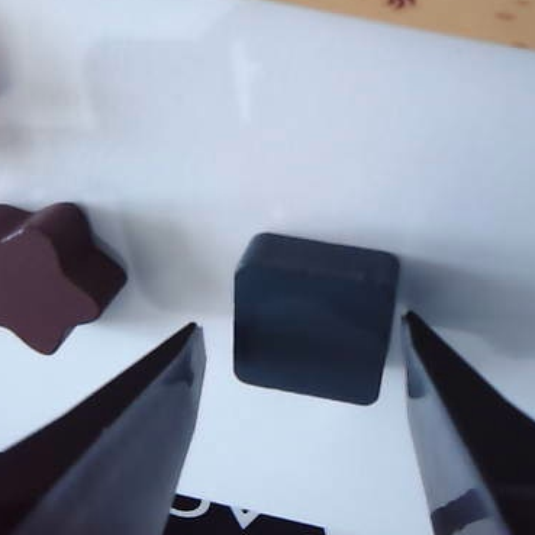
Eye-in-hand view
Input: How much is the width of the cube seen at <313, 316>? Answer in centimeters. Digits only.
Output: 3.2
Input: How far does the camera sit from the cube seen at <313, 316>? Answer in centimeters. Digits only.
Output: 13.3
